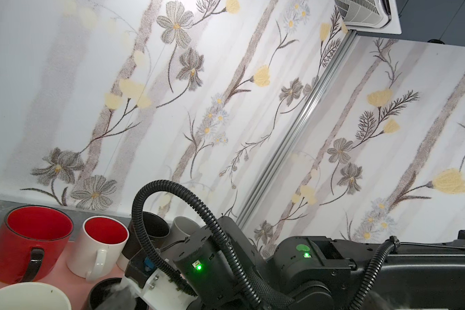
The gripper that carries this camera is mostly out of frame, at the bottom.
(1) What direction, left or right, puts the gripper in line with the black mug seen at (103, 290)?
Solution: left
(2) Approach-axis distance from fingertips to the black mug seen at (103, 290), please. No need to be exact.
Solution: 7 in
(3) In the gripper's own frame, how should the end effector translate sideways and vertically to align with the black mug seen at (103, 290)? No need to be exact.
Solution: left: 8 in, then down: 8 in
